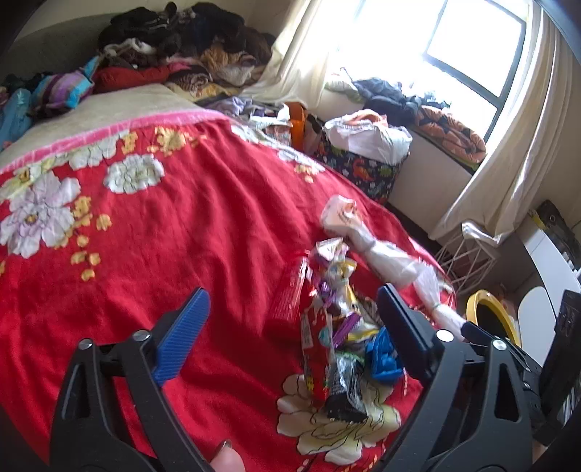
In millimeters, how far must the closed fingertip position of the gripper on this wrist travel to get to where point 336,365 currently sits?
74

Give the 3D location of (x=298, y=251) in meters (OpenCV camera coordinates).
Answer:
(0.010, 0.024, 0.270)

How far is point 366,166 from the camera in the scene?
1.094 m

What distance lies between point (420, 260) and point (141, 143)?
56.2 centimetres

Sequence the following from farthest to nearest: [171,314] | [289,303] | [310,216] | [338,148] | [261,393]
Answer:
[338,148] > [310,216] > [289,303] > [261,393] > [171,314]

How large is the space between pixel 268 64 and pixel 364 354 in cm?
184.1

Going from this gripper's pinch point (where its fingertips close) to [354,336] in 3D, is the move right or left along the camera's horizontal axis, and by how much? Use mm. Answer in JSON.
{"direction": "right", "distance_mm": 61}

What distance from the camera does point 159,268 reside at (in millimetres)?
187

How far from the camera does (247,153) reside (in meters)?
0.425

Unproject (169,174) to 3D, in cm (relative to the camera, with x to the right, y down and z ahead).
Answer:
(-19.2, -9.0, 31.1)

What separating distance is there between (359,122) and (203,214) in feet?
3.598

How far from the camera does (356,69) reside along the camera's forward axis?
150.7 cm

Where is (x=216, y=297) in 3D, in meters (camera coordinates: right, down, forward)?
(-0.066, 0.059, 0.185)

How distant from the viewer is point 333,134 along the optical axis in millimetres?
1103

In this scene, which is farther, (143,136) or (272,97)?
(272,97)

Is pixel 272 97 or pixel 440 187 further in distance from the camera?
pixel 272 97

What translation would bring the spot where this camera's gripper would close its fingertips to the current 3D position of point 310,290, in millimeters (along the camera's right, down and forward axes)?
(17, 15, 54)

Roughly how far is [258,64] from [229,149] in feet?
4.620

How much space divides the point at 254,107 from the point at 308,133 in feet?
1.754

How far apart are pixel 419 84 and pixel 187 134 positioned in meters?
2.171

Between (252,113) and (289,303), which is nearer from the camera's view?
(289,303)

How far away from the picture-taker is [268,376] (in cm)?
15.1

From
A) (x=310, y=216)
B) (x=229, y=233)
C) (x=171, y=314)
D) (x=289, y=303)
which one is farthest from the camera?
(x=310, y=216)

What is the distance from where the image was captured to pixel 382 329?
184 mm

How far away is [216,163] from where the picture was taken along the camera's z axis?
0.350m

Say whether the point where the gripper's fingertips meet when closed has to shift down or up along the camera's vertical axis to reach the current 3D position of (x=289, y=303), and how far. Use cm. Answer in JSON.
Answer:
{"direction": "down", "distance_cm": 2.5}

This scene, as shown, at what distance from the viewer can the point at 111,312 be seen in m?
0.131
